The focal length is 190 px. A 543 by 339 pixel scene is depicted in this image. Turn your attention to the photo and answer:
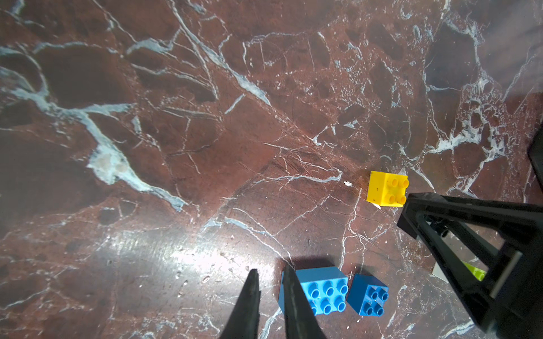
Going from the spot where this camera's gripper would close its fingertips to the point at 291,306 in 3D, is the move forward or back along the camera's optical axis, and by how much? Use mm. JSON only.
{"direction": "back", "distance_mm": 26}

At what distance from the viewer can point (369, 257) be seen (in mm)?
220

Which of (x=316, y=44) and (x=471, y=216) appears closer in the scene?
(x=471, y=216)

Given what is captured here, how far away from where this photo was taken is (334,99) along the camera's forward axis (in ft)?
0.60

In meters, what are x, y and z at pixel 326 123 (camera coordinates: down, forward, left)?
(-0.041, 0.182, -0.054)

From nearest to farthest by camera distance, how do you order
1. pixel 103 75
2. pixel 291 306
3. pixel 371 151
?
pixel 291 306 < pixel 103 75 < pixel 371 151

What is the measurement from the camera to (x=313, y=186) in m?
0.18

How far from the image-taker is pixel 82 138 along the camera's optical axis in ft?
0.40

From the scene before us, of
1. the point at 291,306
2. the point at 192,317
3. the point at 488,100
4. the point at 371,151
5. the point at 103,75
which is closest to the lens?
the point at 291,306

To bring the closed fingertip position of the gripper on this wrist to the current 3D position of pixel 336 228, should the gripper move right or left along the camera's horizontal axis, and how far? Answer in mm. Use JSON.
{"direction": "right", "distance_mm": 69}

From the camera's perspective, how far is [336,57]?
178 mm

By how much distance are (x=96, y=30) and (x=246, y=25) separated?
0.10 metres

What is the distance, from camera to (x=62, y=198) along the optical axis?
12.2 cm

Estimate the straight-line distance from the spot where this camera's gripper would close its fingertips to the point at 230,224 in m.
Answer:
0.07

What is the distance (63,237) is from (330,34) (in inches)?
9.94

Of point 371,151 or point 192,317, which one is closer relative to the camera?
point 192,317

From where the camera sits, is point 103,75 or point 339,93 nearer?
point 103,75

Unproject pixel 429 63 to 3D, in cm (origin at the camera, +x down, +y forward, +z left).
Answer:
(-11.5, 22.0, -18.5)

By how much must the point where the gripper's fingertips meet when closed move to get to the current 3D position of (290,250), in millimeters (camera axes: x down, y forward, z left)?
(23, 88, -19)

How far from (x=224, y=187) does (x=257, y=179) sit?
0.093 feet

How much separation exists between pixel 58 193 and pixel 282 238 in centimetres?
16.5

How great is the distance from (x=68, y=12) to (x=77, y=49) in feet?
0.06

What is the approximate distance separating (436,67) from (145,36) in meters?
0.30

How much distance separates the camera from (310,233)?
189mm

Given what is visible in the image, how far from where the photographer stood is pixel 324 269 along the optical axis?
0.19 m

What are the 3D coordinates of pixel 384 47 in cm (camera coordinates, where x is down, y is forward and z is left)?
(-11.8, 19.5, -11.8)

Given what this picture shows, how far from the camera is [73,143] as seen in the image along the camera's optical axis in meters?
0.12
